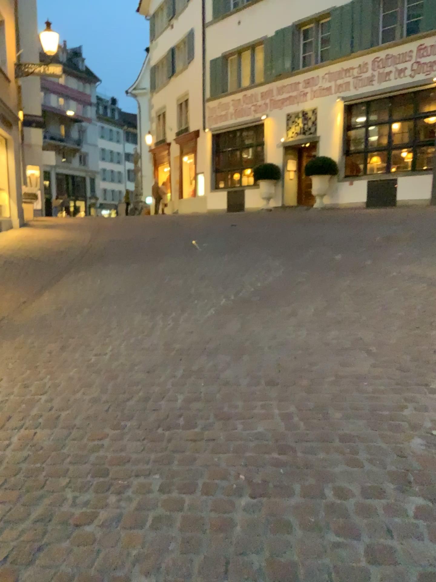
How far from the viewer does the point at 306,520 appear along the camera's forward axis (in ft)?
5.98

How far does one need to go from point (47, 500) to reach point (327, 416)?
4.79 ft

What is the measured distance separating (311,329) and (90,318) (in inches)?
83.7

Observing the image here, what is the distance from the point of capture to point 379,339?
3.81 meters

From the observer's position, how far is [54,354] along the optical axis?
12.6ft

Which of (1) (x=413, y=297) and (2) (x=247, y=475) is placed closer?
(2) (x=247, y=475)

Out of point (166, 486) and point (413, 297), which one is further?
point (413, 297)

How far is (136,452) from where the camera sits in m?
2.38

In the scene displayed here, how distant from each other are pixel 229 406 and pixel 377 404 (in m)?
0.84

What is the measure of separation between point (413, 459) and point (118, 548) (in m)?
1.34

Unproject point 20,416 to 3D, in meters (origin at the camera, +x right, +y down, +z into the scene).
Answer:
(-1.15, 0.77, 2.84)

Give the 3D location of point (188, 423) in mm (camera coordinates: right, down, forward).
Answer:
(-157, 759, 2662)

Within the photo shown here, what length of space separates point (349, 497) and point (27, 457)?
154cm

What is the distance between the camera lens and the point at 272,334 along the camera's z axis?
403 centimetres

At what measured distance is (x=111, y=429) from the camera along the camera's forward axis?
8.58 feet

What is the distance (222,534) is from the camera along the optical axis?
69.7 inches

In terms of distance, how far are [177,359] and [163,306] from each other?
4.71 feet

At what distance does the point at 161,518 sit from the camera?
6.15ft

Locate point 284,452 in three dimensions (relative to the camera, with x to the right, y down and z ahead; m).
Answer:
(0.32, 0.80, 2.31)

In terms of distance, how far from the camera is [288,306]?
4.78m
